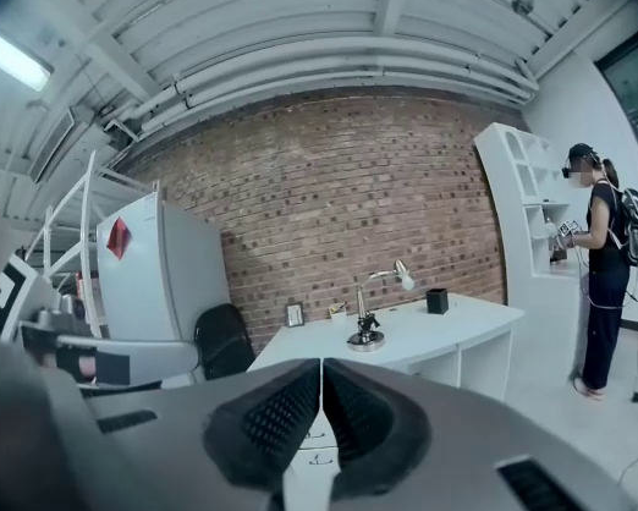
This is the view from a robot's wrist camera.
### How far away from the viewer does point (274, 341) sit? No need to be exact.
91 cm

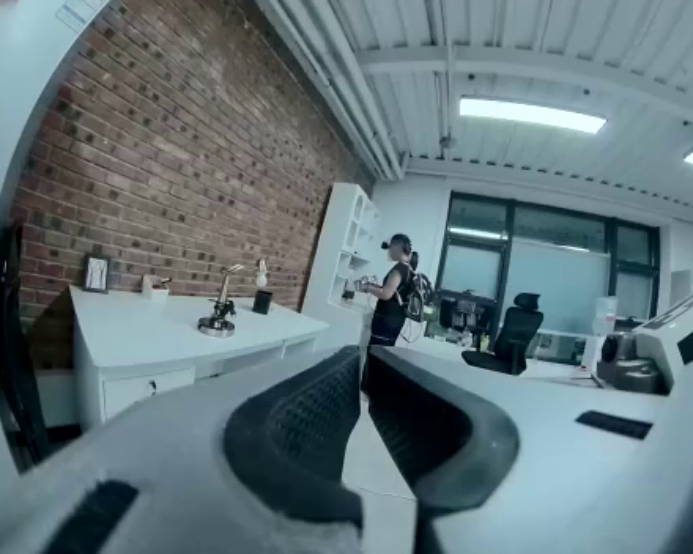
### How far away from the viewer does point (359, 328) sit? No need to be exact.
207 cm

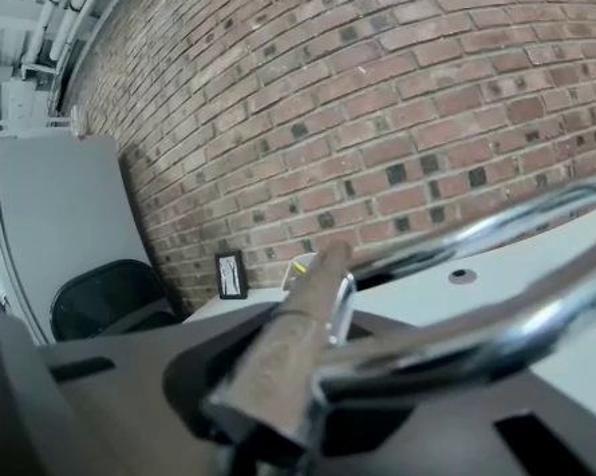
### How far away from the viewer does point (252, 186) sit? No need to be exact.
54 cm

